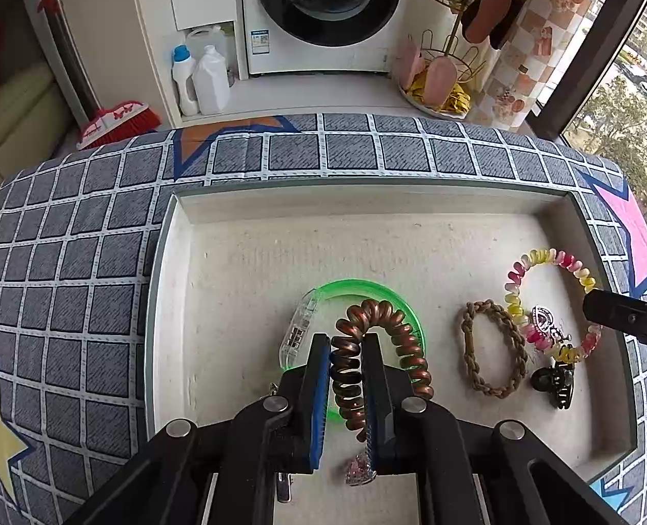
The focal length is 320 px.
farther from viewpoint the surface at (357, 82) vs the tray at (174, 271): the surface at (357, 82)
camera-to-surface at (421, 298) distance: 18.2cm
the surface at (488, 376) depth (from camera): 16.1cm
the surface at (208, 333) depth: 17.0cm
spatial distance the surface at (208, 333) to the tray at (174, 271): 4.1cm
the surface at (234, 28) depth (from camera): 91.8cm
